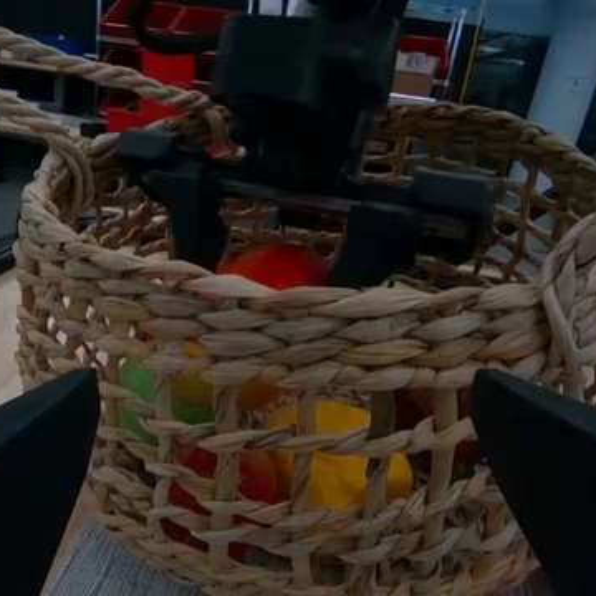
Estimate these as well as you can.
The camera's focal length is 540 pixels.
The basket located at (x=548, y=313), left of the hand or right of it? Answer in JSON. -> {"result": "right"}
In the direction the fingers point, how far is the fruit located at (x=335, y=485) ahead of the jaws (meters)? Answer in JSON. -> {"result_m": 0.041}
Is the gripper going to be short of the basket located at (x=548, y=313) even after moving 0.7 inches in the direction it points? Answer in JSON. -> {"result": true}
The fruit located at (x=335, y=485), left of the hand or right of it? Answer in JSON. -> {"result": "right"}
